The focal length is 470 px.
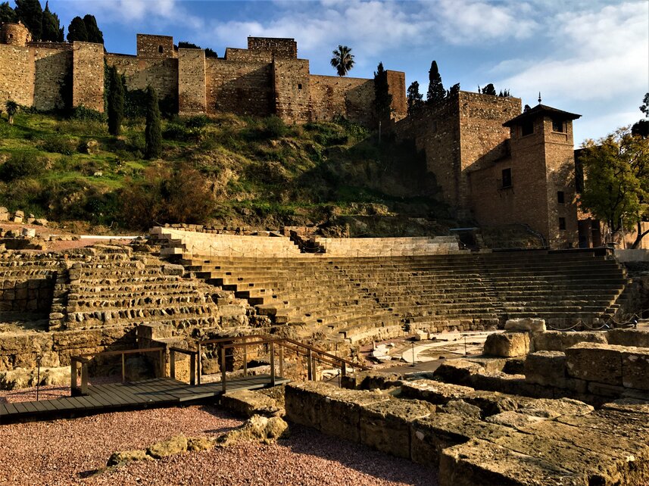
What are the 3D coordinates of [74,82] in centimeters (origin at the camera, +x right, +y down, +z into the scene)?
(-1848, -1190, 3491)

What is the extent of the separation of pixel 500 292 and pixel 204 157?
20.3 meters

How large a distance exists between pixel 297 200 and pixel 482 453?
2726 centimetres

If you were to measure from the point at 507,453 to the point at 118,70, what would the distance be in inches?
1608

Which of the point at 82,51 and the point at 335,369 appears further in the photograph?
the point at 82,51

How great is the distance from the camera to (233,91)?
3903 centimetres

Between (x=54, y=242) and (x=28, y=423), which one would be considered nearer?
(x=28, y=423)

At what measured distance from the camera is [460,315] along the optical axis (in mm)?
16609

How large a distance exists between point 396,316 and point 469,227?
16511 millimetres

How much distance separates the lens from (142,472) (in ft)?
12.8

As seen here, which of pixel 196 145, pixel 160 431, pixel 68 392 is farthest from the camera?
pixel 196 145

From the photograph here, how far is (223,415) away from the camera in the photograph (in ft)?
19.5

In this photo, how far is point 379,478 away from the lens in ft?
12.7

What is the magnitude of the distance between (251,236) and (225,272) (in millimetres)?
5951

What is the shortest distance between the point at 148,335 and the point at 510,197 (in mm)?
25643

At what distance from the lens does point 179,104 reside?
37.2m

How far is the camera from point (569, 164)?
2727cm

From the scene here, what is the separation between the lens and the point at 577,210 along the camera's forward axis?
2777 cm

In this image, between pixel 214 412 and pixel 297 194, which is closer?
pixel 214 412

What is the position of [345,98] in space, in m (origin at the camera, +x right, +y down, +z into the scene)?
(1.87, -12.78, 41.59)

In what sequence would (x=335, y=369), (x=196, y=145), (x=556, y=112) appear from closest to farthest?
1. (x=335, y=369)
2. (x=556, y=112)
3. (x=196, y=145)

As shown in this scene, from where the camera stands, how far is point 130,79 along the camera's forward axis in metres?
37.3

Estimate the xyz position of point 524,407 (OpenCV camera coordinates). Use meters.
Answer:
(1.94, 1.60, 4.57)
